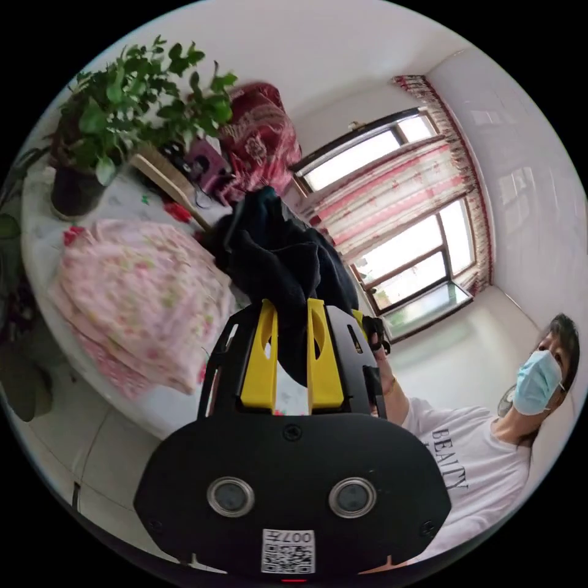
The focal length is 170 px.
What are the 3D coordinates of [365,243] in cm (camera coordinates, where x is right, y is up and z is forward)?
(69.1, 55.9, 159.1)

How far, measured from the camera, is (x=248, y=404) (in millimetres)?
59

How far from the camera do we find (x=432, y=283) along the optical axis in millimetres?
2011

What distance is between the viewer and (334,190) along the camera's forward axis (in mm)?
1305

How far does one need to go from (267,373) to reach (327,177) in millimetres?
1844

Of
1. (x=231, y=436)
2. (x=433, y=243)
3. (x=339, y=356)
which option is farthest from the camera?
(x=433, y=243)

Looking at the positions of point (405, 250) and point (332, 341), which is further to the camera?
point (405, 250)

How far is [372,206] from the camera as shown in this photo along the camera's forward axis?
1.397 meters

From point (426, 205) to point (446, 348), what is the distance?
167.7cm

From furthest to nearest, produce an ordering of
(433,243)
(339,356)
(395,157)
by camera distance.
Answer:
(433,243) > (395,157) > (339,356)

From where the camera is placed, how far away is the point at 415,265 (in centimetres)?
192.0

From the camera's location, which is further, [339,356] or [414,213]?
[414,213]

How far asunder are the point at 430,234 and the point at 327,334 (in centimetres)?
241.6

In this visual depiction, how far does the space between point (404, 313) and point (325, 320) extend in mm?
2562

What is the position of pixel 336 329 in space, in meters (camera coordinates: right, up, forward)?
(0.022, -0.017, 0.093)

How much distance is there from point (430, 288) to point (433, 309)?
301 mm

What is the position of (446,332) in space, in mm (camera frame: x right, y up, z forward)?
(1940, -434, 1692)

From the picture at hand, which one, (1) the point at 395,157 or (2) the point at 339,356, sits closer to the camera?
(2) the point at 339,356

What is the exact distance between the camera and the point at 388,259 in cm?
193.4

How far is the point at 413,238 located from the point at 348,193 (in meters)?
1.067

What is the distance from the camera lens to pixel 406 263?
1.928 metres

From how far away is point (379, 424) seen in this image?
46 millimetres

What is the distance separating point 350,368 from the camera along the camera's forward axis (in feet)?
0.240
